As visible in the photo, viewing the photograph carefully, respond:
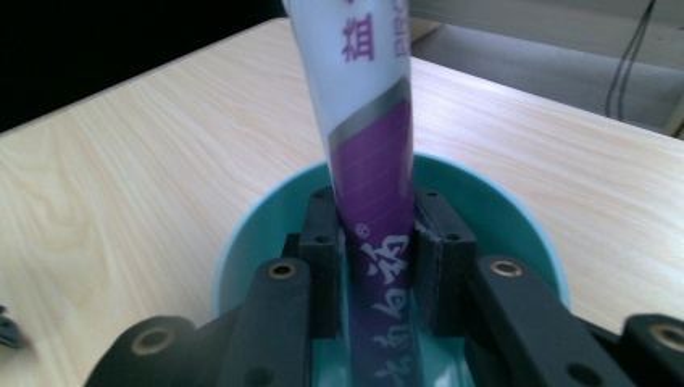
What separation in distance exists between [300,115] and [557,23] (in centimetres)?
131.5

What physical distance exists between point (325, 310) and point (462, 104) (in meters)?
0.28

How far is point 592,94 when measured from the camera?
1.48 metres

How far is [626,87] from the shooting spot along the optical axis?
142.4 cm

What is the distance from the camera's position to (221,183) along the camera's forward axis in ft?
0.90

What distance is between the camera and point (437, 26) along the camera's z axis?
2.17 meters

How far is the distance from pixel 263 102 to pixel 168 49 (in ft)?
1.12

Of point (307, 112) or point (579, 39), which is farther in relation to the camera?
point (579, 39)

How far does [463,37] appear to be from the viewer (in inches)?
79.87

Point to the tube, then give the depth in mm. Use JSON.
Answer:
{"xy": [367, 121], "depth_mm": 74}

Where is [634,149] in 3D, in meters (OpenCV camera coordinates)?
(0.207, -0.031, 0.245)

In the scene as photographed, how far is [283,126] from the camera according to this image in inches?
12.62

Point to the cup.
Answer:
(242, 242)

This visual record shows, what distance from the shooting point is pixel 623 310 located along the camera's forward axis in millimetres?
169

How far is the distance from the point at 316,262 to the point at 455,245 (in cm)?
2.9

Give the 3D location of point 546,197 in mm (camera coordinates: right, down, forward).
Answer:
(131, 3, 224)

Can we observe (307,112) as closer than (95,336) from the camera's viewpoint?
No

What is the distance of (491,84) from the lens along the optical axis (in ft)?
1.07

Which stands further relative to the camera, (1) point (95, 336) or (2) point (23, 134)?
(2) point (23, 134)
